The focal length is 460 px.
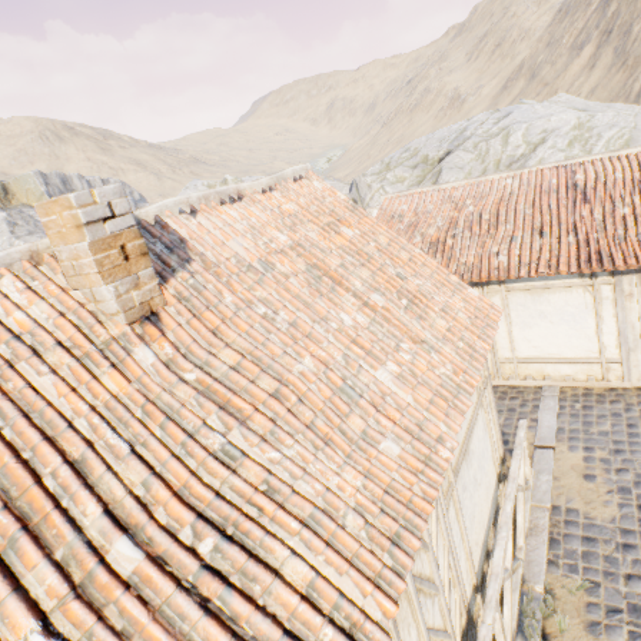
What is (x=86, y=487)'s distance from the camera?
326 cm

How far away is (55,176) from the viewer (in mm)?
45194

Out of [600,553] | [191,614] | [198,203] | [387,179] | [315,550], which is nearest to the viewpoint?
[191,614]

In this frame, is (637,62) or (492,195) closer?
(492,195)

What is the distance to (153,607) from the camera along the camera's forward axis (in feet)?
9.88

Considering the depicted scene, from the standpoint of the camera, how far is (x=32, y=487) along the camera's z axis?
10.3 ft

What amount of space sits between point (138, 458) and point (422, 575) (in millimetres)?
2739

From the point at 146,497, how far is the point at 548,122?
2374 centimetres

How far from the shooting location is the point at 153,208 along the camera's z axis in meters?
5.41

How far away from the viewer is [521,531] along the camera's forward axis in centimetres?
686

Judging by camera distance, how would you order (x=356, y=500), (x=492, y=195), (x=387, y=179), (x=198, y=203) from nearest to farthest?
(x=356, y=500), (x=198, y=203), (x=492, y=195), (x=387, y=179)

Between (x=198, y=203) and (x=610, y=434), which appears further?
(x=610, y=434)

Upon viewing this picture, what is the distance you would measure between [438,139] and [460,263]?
17128 millimetres

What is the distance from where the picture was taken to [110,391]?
3.81 metres

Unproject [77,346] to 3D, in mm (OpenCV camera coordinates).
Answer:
(-1946, 187, 3951)

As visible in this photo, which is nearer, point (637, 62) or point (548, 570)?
point (548, 570)

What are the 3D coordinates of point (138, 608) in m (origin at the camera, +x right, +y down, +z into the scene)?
(-1.03, 1.63, 2.93)

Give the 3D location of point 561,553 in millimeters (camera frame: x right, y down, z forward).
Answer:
(3497, 3316, 6711)

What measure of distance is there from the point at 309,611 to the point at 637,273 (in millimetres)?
8425

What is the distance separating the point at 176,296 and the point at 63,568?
246cm

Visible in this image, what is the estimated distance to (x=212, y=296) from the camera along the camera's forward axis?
4905 mm

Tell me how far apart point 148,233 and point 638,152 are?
10756mm

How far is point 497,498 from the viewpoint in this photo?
6.97 meters
